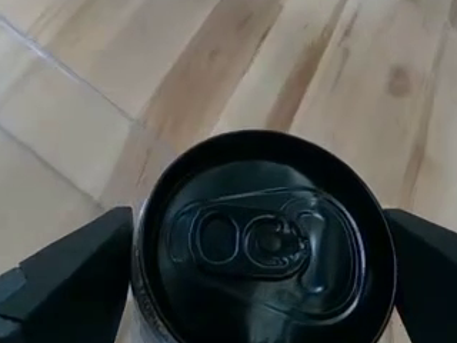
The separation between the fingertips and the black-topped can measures 17 millimeters.
